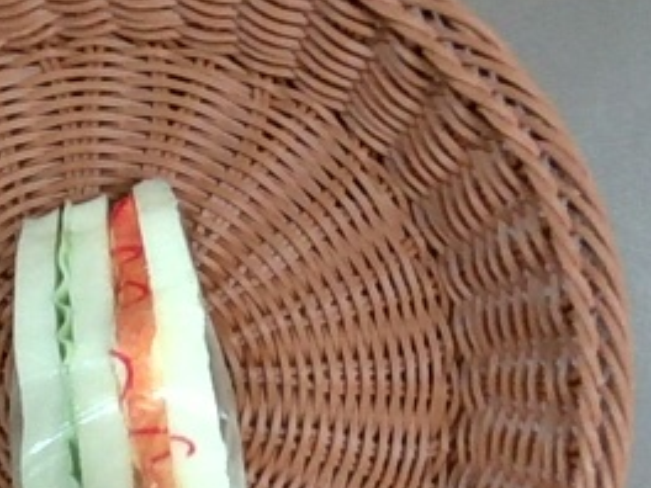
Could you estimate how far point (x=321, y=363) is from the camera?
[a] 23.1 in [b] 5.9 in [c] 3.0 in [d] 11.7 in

[d]

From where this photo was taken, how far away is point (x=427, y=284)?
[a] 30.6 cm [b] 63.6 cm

[a]

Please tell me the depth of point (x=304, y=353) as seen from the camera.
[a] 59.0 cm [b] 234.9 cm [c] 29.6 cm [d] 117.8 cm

[c]

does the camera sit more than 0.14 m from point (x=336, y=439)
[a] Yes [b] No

[a]

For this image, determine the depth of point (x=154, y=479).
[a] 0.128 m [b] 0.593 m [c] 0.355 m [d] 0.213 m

[d]

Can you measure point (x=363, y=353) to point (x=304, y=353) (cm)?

1.9 cm

